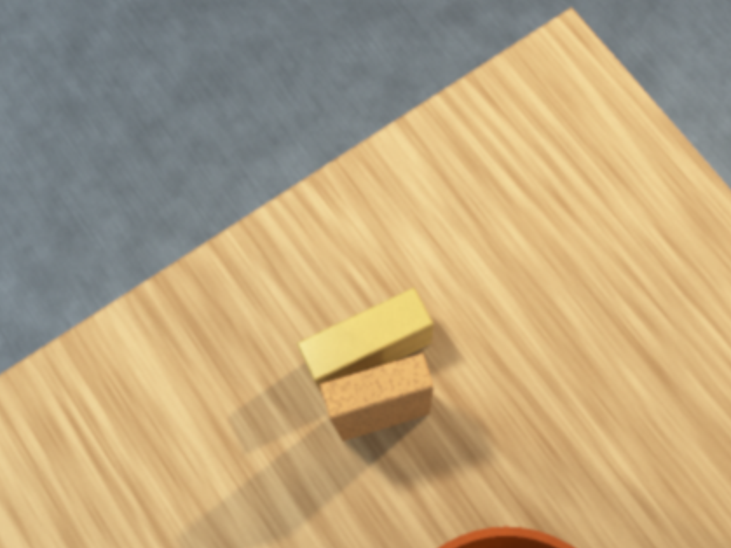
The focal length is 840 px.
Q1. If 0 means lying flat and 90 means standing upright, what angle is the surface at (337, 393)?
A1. 0 deg

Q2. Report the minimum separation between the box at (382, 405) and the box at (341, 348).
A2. 0.009 metres

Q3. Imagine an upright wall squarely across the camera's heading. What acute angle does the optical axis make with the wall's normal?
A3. 71 deg

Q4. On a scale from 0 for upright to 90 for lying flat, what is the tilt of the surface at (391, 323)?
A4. 90 deg

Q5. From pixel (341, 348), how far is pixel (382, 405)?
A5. 0.039 metres

